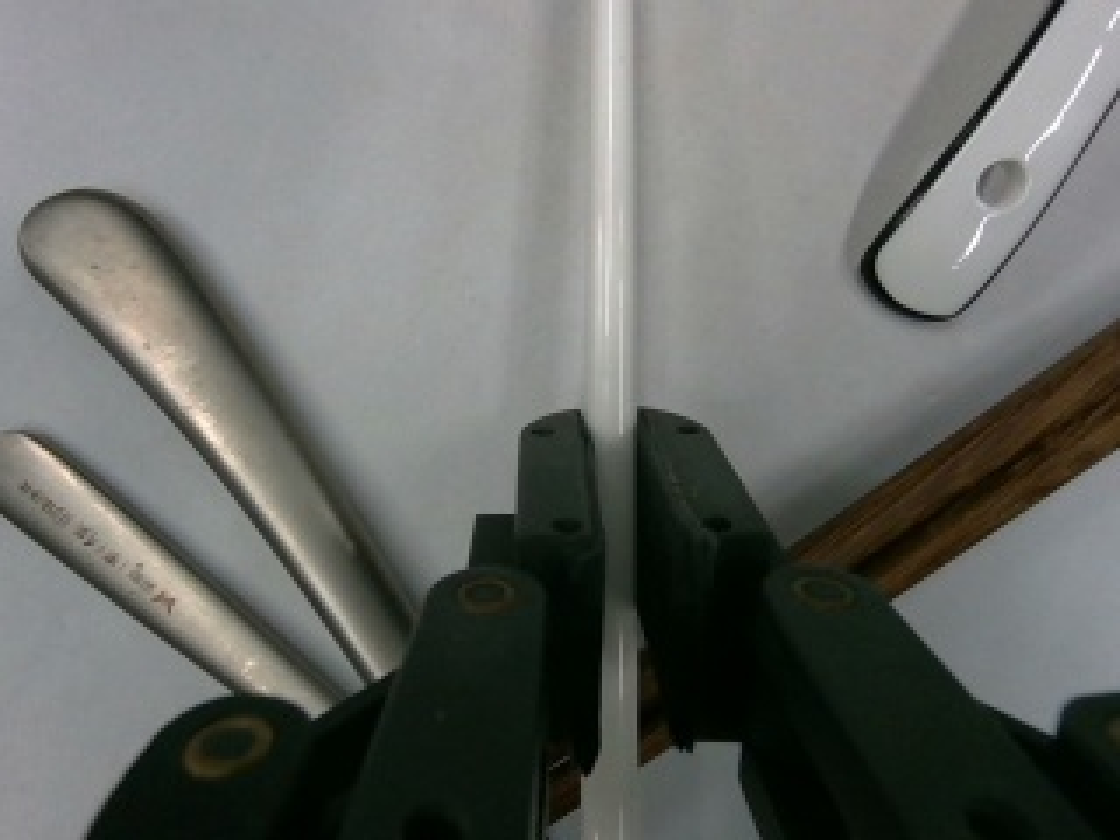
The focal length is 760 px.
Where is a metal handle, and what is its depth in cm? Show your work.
Location: (33, 484)
Edges: (128, 610), (174, 553)
Apparent span = sqrt((174 - 128)^2 + (610 - 553)^2) = 73 px
Real span ≈ 1.2 cm
Distance from the camera = focal length * real span / apparent span = 760 * 1.2 / 73 = 12.5 cm
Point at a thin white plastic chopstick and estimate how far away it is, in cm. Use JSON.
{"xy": [610, 789], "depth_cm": 9.5}
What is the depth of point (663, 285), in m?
0.116
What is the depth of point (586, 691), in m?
0.079
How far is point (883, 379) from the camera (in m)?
0.118
